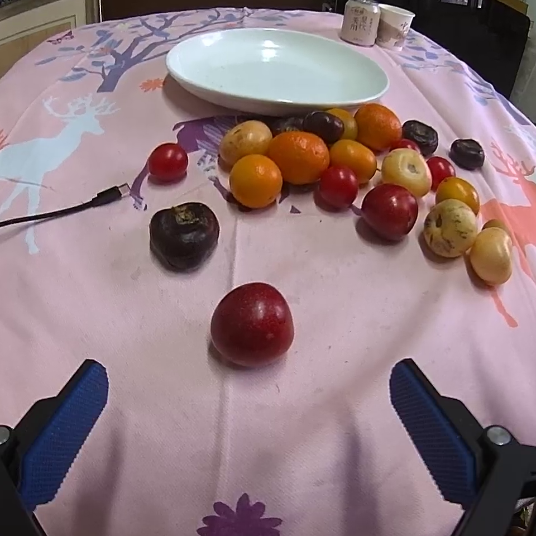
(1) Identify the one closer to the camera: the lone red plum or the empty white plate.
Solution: the lone red plum
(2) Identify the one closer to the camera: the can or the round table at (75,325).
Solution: the round table
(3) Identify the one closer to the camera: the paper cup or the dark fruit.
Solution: the dark fruit
